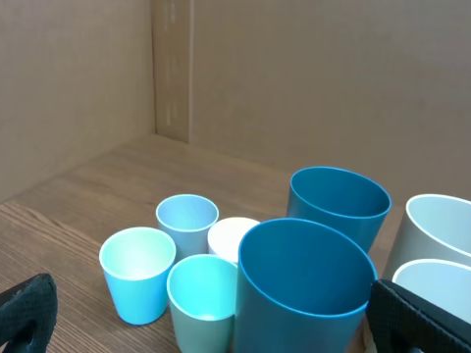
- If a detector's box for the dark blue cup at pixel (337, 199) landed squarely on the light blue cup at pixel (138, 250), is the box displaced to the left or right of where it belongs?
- left
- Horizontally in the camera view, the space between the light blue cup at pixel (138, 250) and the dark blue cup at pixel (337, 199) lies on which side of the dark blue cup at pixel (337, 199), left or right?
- left
